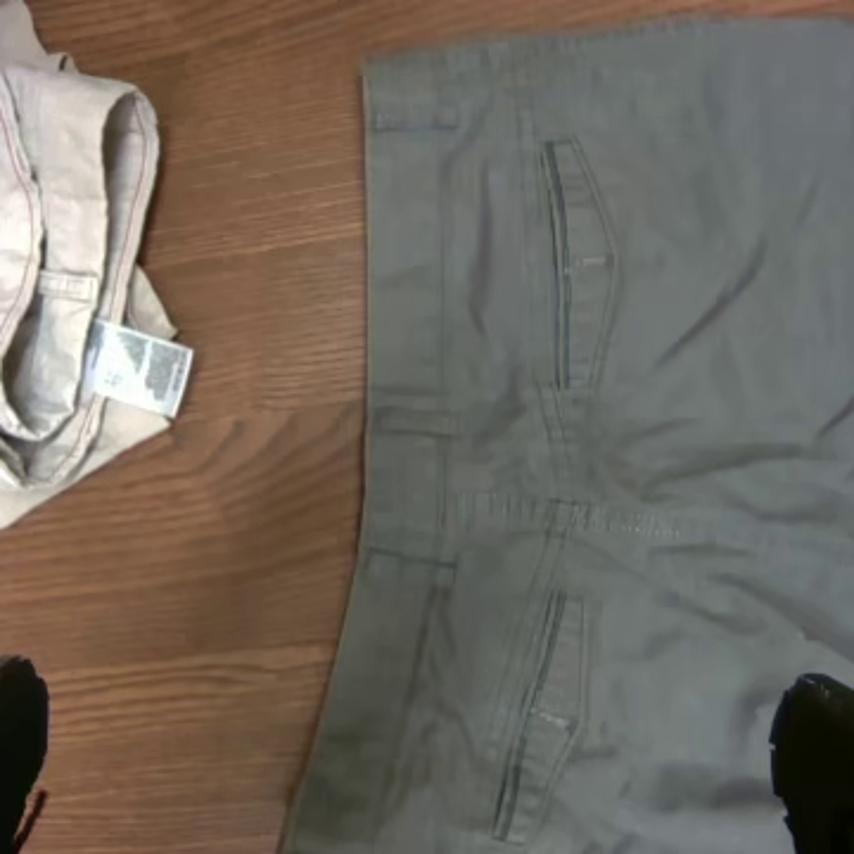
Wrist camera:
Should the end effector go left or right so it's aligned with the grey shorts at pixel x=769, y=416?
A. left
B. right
B.
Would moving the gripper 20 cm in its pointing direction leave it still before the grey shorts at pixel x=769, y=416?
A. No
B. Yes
B.
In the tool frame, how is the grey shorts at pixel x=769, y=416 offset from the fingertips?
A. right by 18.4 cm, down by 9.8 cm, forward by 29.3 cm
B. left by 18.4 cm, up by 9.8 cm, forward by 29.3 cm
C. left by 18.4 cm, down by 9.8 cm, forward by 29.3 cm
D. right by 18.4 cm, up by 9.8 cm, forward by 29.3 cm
A.
